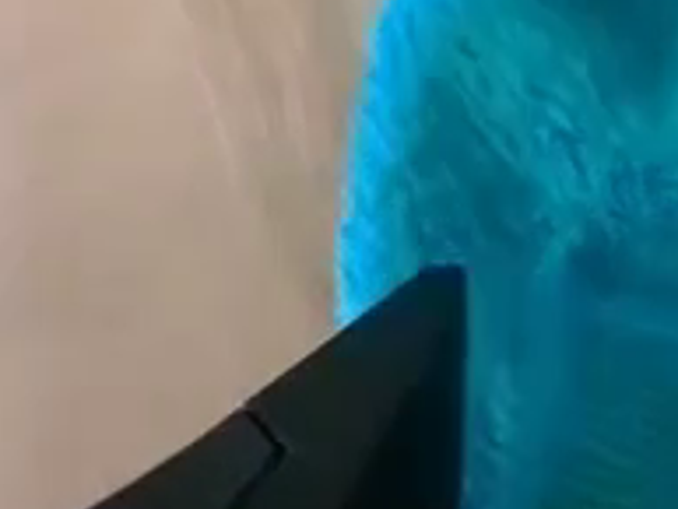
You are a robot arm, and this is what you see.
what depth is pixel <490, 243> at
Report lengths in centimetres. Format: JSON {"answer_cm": 10.8}
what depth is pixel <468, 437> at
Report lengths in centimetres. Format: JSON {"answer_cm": 11.0}
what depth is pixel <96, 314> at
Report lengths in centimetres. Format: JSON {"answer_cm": 13.3}
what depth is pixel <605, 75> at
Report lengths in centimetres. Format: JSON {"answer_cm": 10.3}
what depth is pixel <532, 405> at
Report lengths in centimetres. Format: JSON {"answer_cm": 11.0}
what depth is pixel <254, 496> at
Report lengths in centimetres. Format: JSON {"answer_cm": 6.6}
